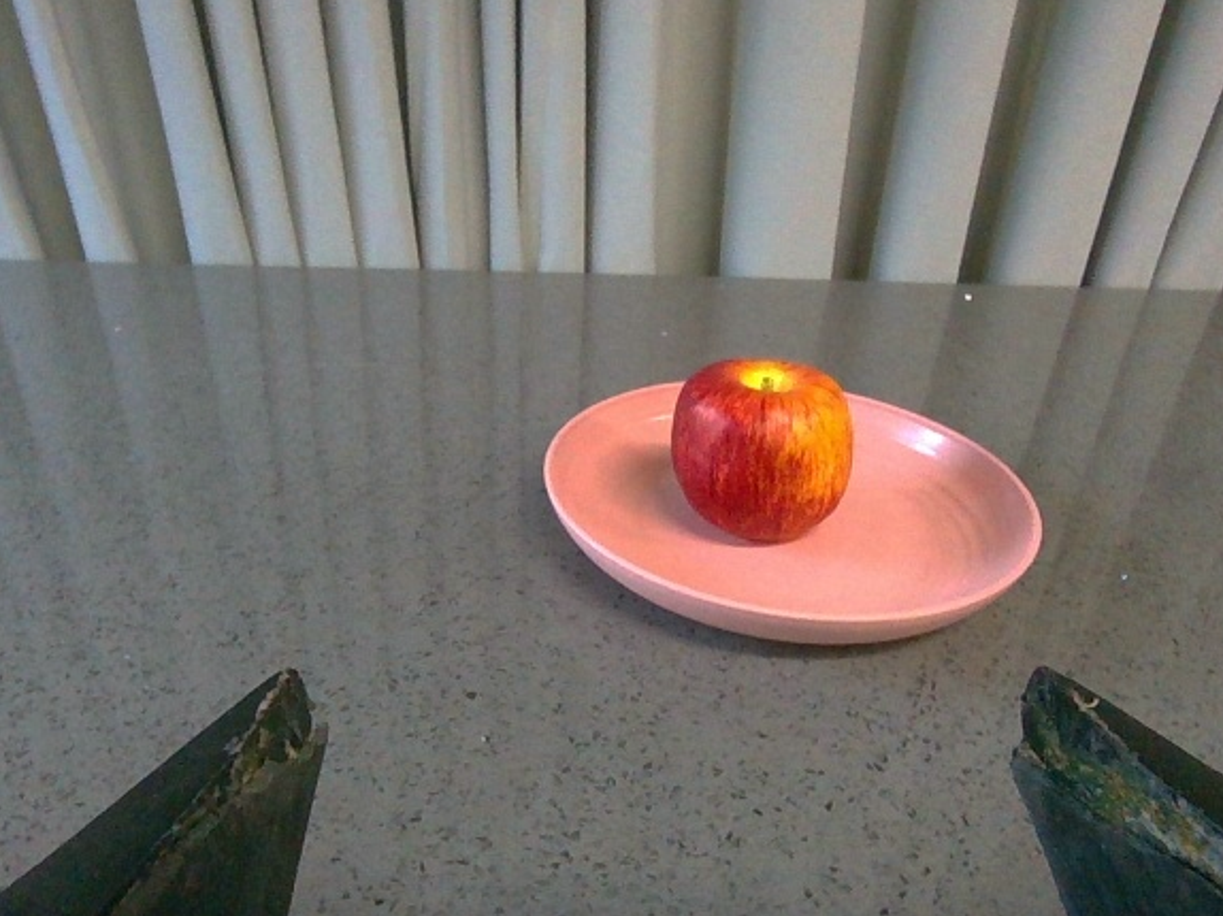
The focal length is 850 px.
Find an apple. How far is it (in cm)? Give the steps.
Pixel: (761, 431)
Edge pixels: (762, 358), (762, 542)
Span in pixels = 542 − 358 = 184 px
Real span ≈ 7.2 cm
Depth = focal length × real span / span in pixels = 850 × 7.2 / 184 = 33.3 cm
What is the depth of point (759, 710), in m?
0.266
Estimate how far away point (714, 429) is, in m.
0.318
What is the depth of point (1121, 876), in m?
0.082
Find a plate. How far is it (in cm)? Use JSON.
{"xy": [932, 531], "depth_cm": 34.6}
